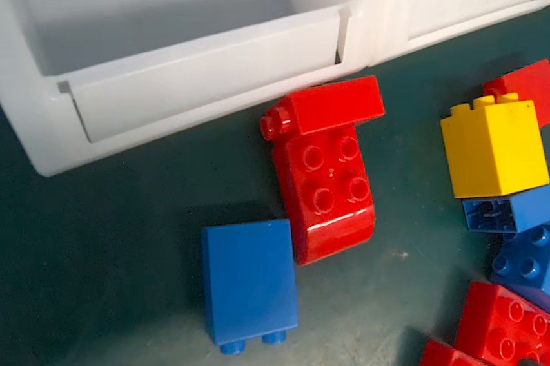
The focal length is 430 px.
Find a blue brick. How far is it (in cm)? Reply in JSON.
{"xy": [249, 285], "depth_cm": 15.7}
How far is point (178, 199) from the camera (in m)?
0.17
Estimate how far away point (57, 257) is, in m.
0.15
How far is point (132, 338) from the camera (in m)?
0.15
